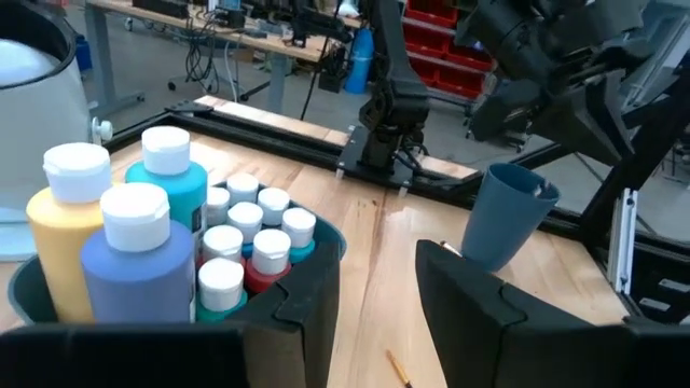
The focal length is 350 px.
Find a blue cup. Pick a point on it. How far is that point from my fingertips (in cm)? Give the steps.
Where the fingertips would meet: at (380, 257), depth ≈ 11.0 cm
Blue cup: at (507, 216), depth ≈ 39.4 cm
Ahead = object depth − fingertip depth = 39.4 − 11.0 = 28.4 cm
Right of the fingertips ≈ 17.1 cm
Down from the fingertips ≈ 0.3 cm
Total distance = √(ahead² + right² + down²) = √(28.4² + 17.1² + 0.3²) = 33.2 cm
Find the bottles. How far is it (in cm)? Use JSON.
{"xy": [243, 220], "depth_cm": 26.9}
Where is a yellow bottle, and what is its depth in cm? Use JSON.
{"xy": [69, 216], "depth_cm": 17.6}
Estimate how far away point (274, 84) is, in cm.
229.6
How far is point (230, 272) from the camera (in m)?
0.219
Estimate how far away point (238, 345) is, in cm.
3.5
